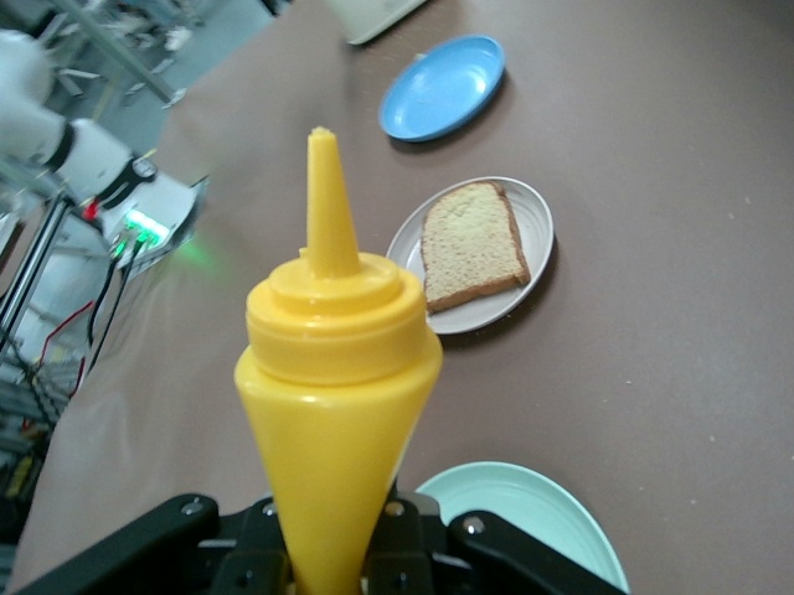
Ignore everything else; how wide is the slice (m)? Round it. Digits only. 0.11
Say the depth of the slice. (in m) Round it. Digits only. 0.51
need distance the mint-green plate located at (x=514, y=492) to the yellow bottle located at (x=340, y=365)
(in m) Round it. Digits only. 0.34
